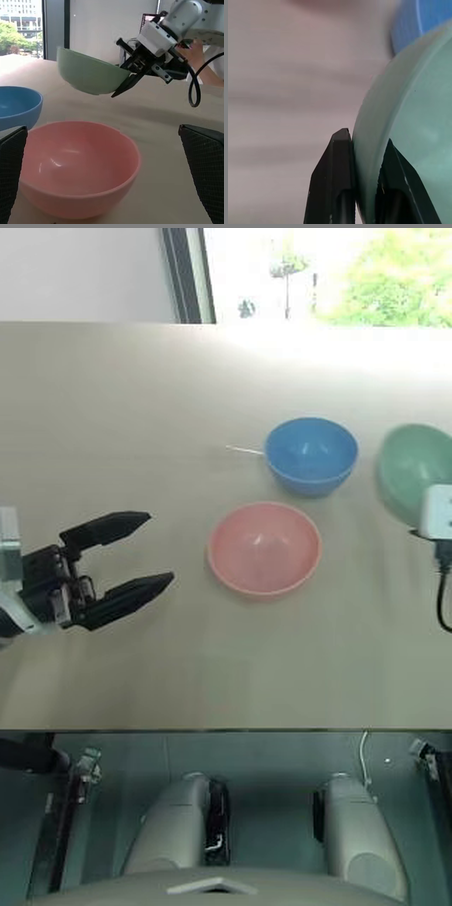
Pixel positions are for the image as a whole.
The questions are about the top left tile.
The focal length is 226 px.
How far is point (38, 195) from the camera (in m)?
0.20
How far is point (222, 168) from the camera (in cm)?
7.1
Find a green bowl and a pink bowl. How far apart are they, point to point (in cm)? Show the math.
Green bowl: at (87, 72), depth ≈ 36.5 cm
Pink bowl: at (77, 163), depth ≈ 30.1 cm
Gap in the image plane ≈ 13.5 cm
Depth gap = 36.5 − 30.1 = 6.4 cm
Total distance = √(gap in the image plane² + depth gap²) = √(13.5² + 6.4²) = 14.9 cm
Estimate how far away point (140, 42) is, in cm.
34.9
